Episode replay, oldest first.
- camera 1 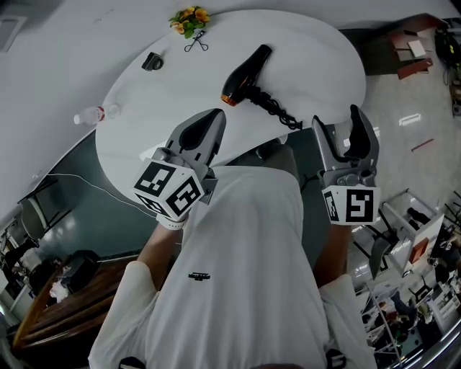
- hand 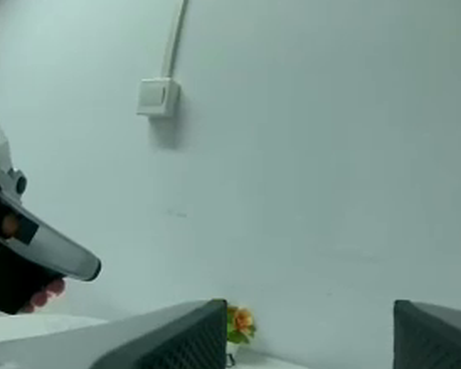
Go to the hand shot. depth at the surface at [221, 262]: 23.2 in.
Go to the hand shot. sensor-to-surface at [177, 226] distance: 24.8 in.
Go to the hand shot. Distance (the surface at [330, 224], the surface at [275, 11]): 19.7 in.
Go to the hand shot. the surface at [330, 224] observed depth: 19.2 in.
